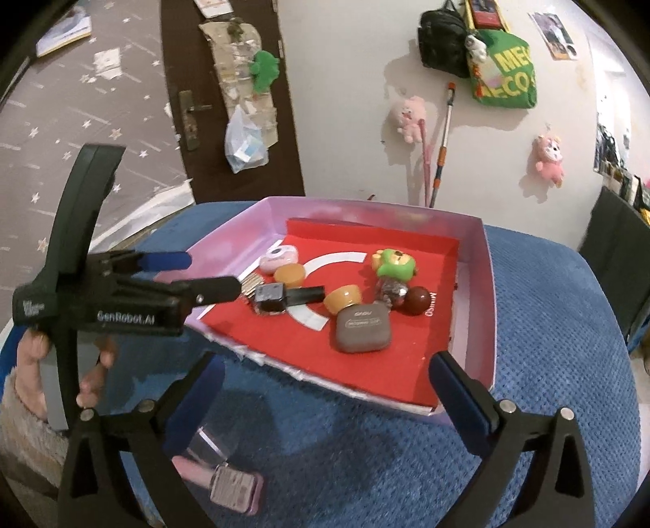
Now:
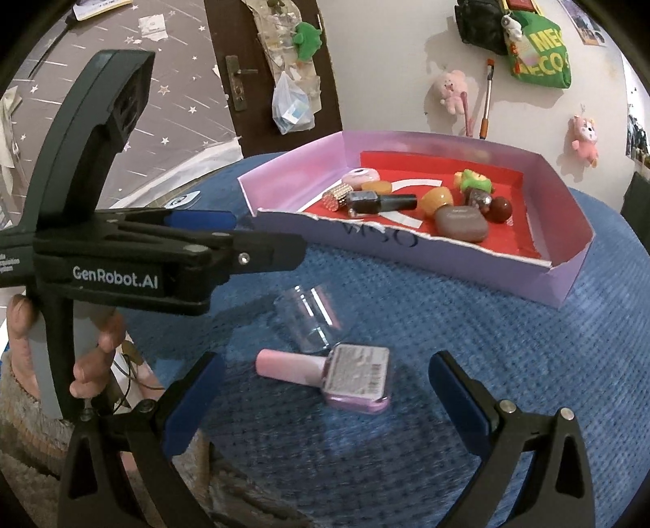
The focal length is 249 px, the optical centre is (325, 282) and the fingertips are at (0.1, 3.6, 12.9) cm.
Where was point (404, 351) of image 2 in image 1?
[278, 470]
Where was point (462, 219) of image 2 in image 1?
[362, 328]
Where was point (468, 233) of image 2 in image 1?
[365, 344]
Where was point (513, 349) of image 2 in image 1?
[382, 477]
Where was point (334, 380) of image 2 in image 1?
[216, 492]
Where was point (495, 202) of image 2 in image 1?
[411, 293]
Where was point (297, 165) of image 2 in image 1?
[226, 237]
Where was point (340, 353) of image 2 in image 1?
[220, 473]
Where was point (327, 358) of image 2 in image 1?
[213, 473]
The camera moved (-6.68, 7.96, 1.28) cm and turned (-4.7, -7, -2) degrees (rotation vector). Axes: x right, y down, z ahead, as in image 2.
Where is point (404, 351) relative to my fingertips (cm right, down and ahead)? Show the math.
Match in image 1: (278, 470)
Lens distortion: too large to triangulate
Depth: about 13.9 cm
Right of the camera: about 4.7 cm
Down from the camera: about 4.1 cm
Offset = (right, down, depth) - fingertips = (4.7, 4.1, 13.9) - (0.1, 3.6, 12.9) = (4.6, 0.5, 1.0) cm
Is that point where the fingertips would close? maybe
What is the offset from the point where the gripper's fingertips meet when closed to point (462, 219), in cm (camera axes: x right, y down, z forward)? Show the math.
Match in image 1: (362, 328)
Lens distortion: too large to triangulate
Depth: about 19.3 cm
Right of the camera: about 12.1 cm
Down from the camera: about -5.5 cm
Offset = (right, down, depth) - fingertips = (12.1, -5.5, 19.3) - (0.1, 3.6, 12.9) = (12.0, -9.1, 6.4) cm
Is that point where the fingertips would close? no
